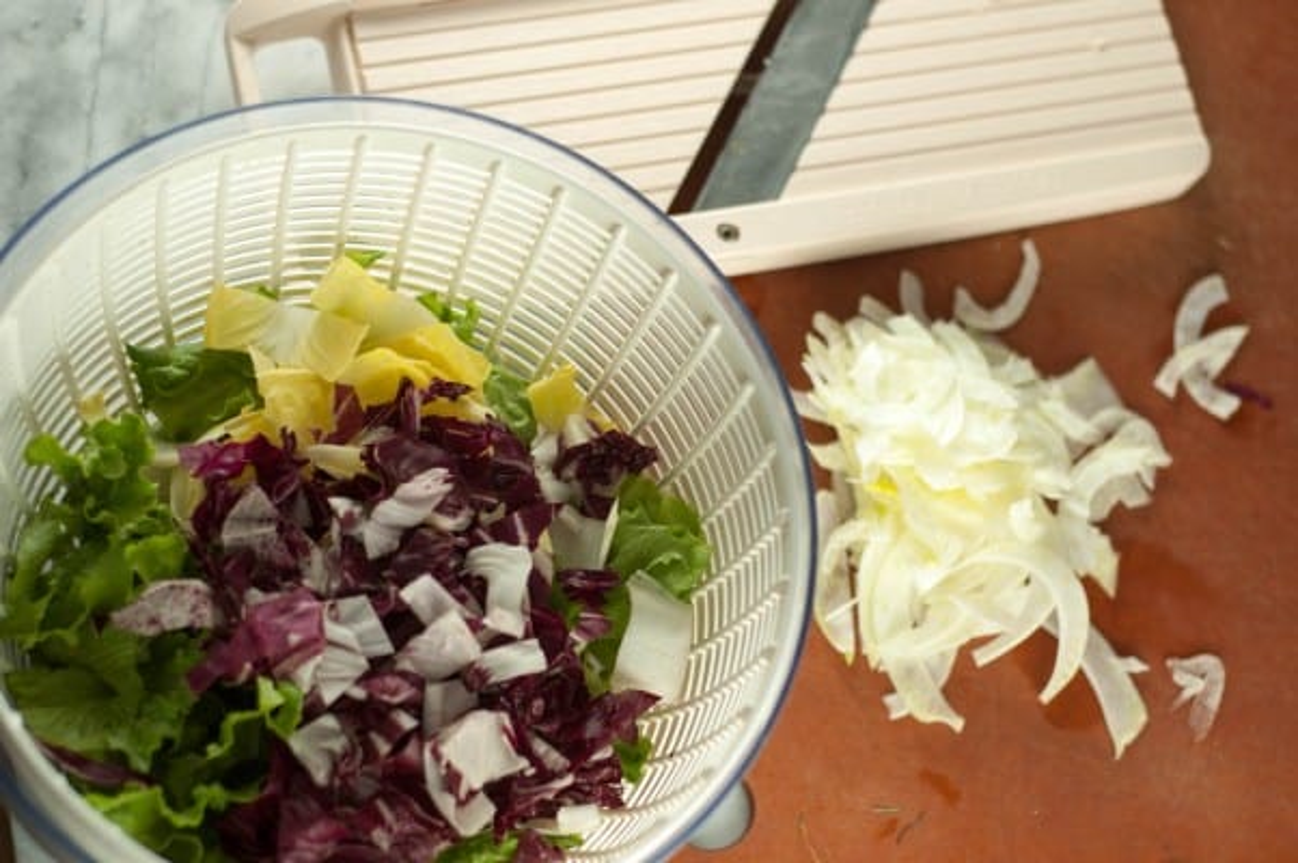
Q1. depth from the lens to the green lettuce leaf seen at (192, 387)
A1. Approx. 29.3 in.

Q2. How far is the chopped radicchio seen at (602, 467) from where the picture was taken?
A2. Approx. 29.8 in.

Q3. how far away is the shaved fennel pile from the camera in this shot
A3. Approx. 34.2 in.

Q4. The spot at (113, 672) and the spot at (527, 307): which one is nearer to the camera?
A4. The spot at (113, 672).

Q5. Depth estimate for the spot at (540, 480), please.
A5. Approx. 29.6 in.

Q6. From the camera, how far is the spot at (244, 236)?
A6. Approx. 29.7 in.

